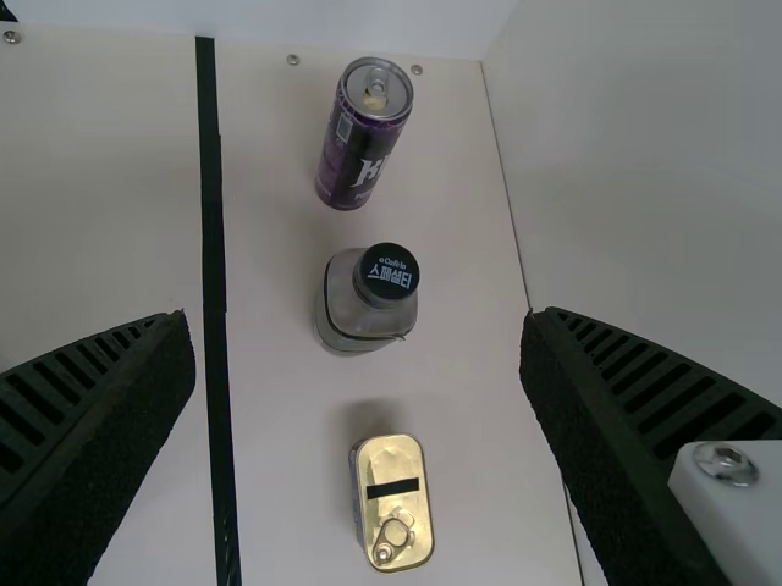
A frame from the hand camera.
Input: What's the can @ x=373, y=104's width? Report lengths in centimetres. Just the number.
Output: 5.6
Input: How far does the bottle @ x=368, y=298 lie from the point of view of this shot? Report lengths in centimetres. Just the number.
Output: 29.8
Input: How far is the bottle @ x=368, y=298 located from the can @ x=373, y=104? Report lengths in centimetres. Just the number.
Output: 14.8
